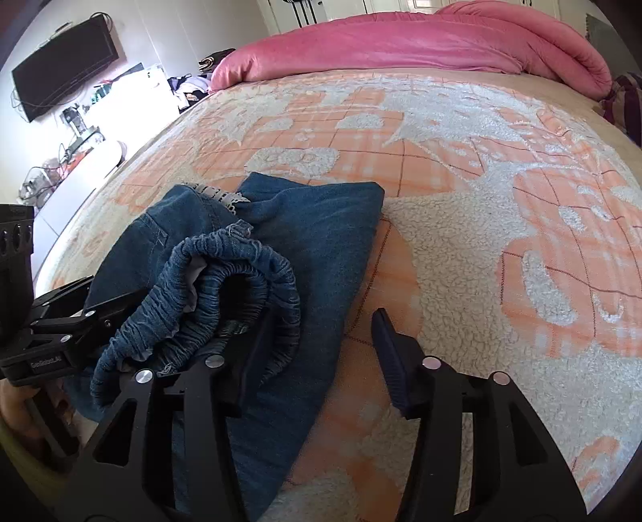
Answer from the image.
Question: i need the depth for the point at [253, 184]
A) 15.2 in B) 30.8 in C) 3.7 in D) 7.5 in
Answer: D)

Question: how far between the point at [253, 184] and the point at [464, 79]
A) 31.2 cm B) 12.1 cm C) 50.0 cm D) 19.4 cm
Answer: C)

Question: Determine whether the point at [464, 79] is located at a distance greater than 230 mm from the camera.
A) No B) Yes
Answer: B)

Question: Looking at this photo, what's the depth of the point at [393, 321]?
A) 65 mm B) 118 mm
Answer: B)

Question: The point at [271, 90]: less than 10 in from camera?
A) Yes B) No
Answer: B)

